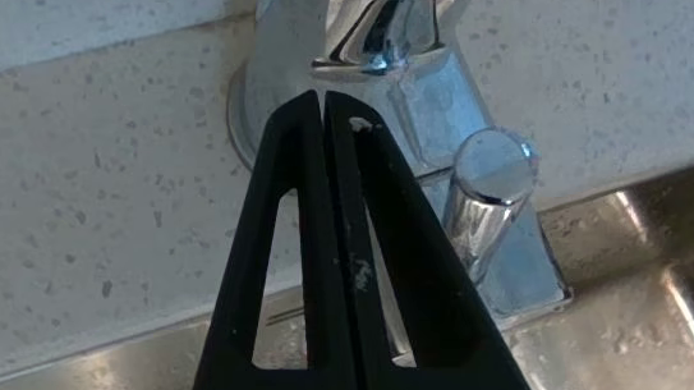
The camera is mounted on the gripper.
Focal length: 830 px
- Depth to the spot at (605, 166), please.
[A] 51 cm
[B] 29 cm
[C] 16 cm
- B
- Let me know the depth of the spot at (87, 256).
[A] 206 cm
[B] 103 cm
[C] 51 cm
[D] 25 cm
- D
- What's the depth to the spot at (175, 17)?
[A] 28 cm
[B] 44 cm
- A
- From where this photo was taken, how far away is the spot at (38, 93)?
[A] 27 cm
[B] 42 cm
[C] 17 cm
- A
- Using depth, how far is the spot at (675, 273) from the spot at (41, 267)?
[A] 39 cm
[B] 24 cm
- A
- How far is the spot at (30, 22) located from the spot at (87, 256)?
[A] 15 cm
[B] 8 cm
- B
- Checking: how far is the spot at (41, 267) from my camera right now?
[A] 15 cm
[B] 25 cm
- B
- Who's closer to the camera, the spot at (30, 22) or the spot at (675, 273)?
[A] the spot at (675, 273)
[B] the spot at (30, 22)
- B
